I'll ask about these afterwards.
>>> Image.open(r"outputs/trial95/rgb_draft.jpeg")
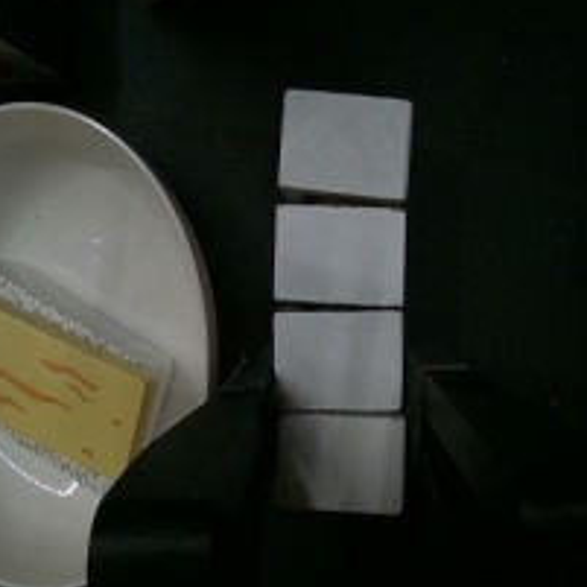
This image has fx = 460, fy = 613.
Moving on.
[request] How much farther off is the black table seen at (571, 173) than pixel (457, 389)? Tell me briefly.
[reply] 4.9 cm farther.
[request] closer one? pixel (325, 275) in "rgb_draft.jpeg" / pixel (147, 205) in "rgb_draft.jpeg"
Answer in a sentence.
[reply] Pixel (325, 275) in "rgb_draft.jpeg" is nearer the lens.
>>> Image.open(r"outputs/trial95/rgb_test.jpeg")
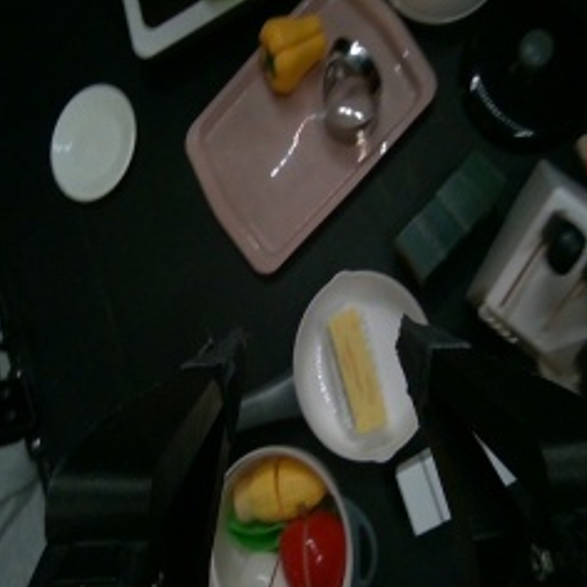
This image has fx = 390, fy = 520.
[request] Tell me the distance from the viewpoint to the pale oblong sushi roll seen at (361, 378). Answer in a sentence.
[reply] I'd estimate 31.9 cm.
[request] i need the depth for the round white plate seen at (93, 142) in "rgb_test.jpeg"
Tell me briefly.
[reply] Roughly 45.0 cm from the viewpoint.
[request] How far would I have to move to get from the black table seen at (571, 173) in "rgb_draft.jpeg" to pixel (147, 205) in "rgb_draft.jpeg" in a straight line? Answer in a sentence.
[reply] The distance is about 14.5 cm.
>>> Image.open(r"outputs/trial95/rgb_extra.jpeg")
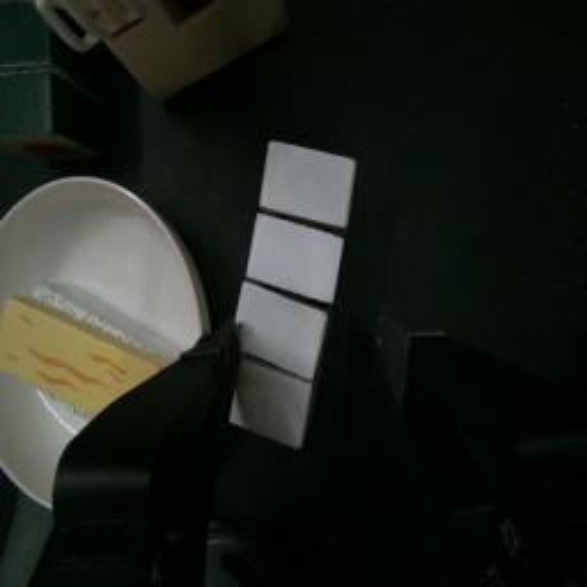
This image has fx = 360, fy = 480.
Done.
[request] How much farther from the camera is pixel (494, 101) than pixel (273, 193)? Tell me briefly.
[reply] Estimated 2.9 cm.
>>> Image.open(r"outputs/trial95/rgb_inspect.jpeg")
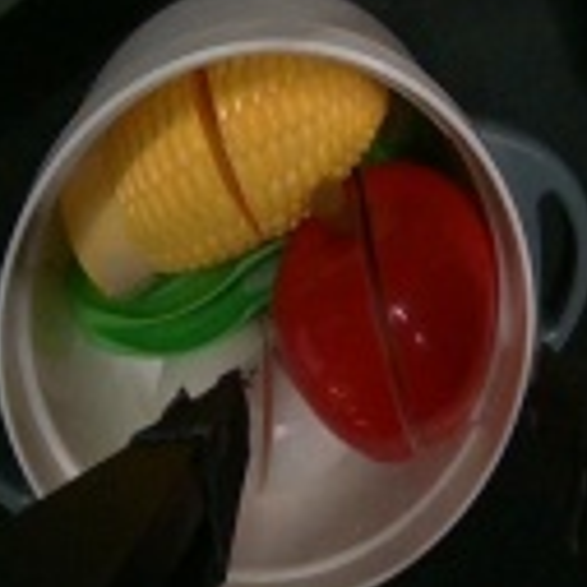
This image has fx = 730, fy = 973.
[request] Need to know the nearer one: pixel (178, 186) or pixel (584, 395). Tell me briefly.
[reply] Pixel (584, 395), I think.
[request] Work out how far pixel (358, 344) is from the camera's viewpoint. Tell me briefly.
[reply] Close to 16.9 cm.
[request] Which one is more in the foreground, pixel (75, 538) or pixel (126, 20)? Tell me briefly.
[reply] Closer: pixel (75, 538)
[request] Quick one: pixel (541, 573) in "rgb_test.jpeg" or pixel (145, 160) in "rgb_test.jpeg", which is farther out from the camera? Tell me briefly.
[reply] Pixel (145, 160) in "rgb_test.jpeg", by depth.
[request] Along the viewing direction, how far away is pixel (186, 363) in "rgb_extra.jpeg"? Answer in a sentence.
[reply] It's about 10.9 cm away.
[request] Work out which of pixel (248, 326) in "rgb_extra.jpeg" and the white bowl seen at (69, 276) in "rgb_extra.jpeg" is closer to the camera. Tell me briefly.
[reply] Pixel (248, 326) in "rgb_extra.jpeg".
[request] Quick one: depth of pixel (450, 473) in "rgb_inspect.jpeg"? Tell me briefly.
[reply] 19.2 cm, roughly.
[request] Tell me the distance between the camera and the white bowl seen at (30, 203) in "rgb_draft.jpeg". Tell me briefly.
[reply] 15.8 cm, roughly.
